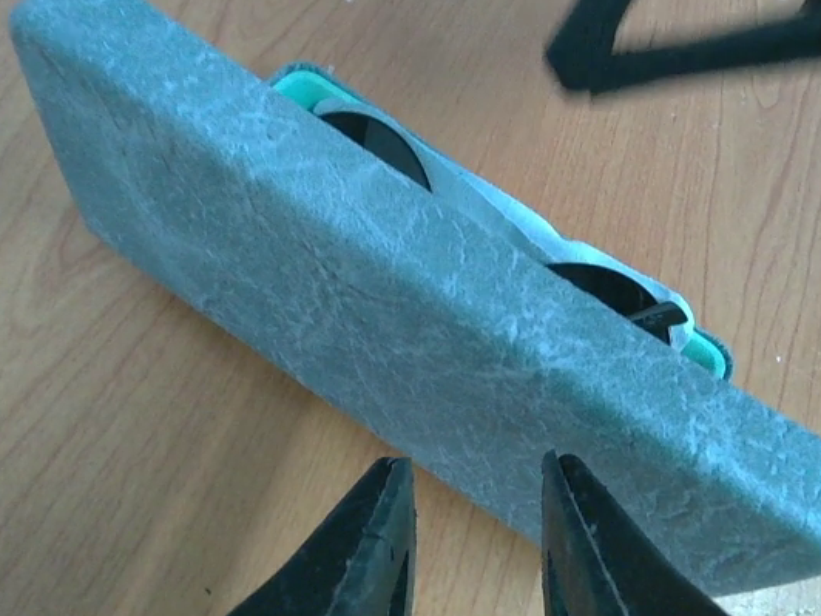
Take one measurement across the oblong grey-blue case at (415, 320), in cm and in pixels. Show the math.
Physical size ≈ 15.8 cm
Edges: (20, 64), (809, 575)
Apparent size = √((809 − 20)² + (575 − 64)²) = 940 px
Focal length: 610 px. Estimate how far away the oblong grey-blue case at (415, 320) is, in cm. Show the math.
Distance = focal length × physical size / apparent size = 610 × 15.8 / 940 = 10.3 cm
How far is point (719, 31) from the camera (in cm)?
12.9
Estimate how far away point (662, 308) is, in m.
0.17
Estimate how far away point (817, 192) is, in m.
0.24
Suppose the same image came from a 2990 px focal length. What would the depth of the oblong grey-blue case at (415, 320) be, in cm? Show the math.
Distance = focal length × physical size / apparent size = 2990 × 15.8 / 940 = 50.3 cm
